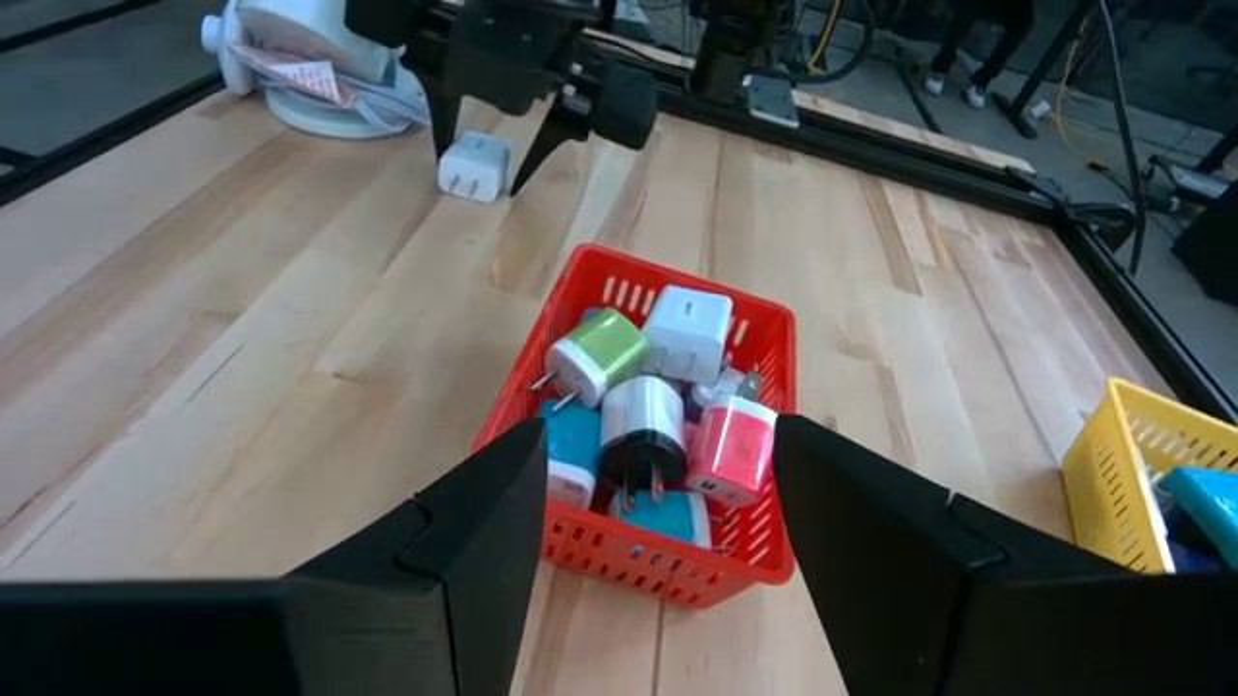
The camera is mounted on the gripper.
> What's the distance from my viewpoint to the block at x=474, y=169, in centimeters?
I'd say 41.2cm.
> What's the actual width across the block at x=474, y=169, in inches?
I'd estimate 1.8in.
